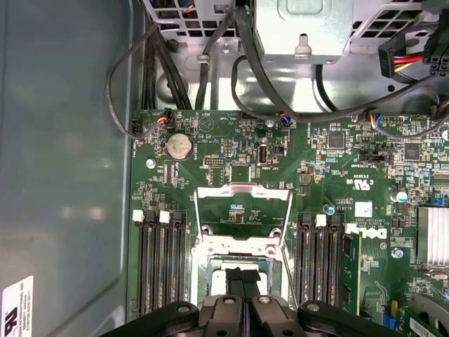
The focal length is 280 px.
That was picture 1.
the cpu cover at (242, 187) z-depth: 21.6 cm.
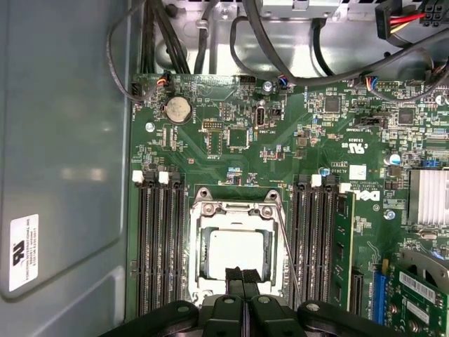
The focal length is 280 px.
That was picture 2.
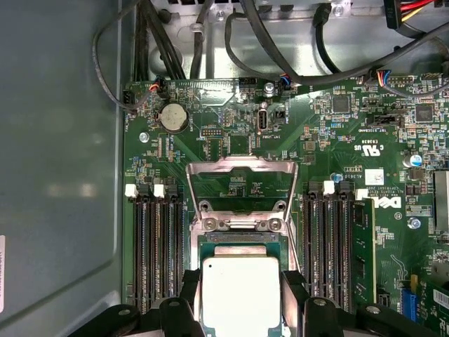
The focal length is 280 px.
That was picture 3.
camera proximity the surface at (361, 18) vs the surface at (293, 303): The surface at (293, 303).
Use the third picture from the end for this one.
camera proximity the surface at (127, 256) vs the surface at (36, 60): The surface at (36, 60).
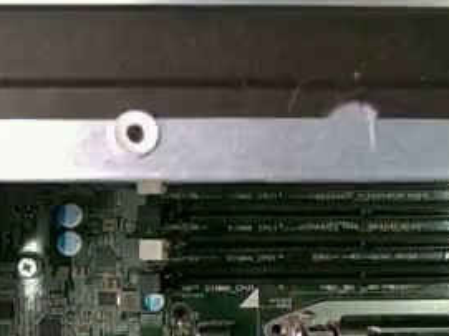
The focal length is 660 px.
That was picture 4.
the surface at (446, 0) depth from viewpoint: 24.1 cm.
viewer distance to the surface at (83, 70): 6.7 cm.
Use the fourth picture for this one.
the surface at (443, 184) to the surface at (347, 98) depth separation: 14.9 cm.
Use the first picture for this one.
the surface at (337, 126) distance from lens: 21.7 cm.
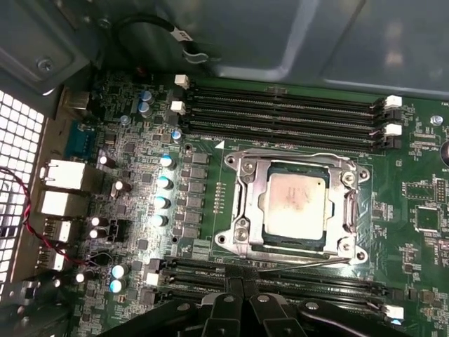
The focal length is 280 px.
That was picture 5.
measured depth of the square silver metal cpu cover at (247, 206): 18.8 cm.
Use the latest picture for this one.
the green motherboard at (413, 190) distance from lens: 19.3 cm.
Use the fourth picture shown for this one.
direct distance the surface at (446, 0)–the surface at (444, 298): 10.8 cm.
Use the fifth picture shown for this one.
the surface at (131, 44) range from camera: 18.0 cm.
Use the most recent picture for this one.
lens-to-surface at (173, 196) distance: 19.7 cm.
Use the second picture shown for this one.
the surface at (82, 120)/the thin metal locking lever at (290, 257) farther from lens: The thin metal locking lever at (290, 257).
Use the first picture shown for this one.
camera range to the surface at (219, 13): 19.6 cm.
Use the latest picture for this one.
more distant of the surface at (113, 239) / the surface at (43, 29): The surface at (113, 239).
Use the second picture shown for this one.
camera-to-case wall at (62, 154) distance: 14.5 cm.
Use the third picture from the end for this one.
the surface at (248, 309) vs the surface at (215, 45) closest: The surface at (248, 309).
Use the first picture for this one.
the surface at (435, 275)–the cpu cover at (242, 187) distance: 16.1 cm.
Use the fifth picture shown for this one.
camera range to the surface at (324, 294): 17.9 cm.
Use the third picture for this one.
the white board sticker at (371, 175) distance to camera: 19.7 cm.
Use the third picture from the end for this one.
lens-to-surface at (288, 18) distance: 22.1 cm.
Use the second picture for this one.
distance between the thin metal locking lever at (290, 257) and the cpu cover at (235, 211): 5.7 cm.
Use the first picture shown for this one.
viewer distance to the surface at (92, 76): 16.8 cm.
